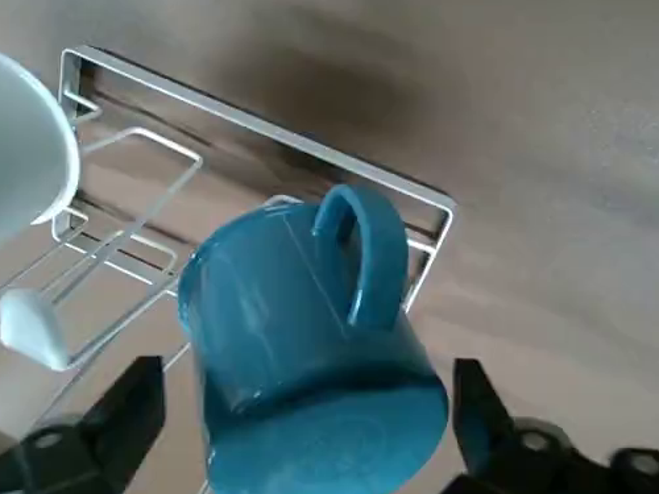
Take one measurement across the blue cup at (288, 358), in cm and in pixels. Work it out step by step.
True span ≈ 5.9 cm
Endpoints: (197, 374), (414, 336)
Apparent span = √((414 - 197)² + (374 - 336)²) = 220 px
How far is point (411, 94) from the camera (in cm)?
24.5
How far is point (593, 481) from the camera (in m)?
0.094
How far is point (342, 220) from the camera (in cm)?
15.3
